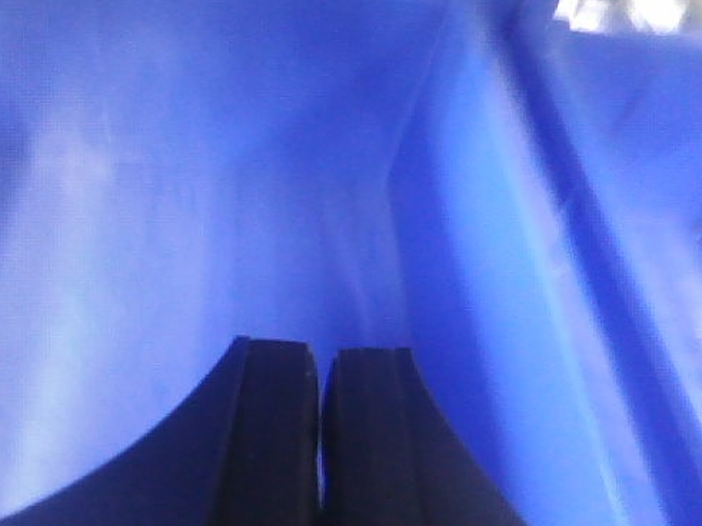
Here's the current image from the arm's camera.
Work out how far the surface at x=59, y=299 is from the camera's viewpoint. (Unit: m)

0.437m

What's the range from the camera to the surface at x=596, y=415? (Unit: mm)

277mm

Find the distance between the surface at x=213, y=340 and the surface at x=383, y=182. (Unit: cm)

20.2cm

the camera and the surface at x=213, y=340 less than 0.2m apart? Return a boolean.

false

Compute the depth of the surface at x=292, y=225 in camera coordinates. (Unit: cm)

51.8cm

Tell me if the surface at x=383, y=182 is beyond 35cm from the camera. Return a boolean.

true

